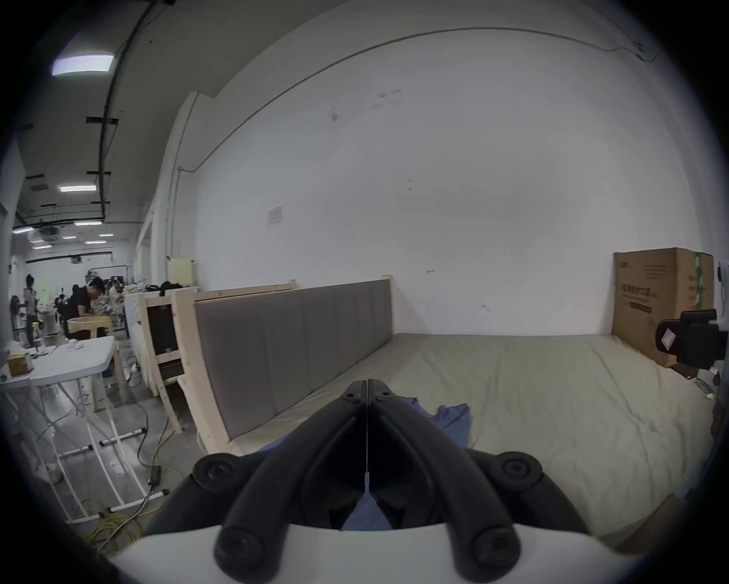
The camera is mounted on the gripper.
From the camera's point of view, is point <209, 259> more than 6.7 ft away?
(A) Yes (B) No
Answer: A
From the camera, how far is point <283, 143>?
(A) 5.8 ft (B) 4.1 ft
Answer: A
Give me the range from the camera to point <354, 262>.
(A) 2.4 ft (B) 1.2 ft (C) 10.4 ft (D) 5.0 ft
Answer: D
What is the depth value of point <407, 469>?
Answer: 0.2 ft
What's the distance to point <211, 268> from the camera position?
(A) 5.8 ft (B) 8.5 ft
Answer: B
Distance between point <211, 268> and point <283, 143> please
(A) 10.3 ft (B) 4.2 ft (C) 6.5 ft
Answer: C
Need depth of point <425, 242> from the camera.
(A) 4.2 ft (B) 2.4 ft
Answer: A
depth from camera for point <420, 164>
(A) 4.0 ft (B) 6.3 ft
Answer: A
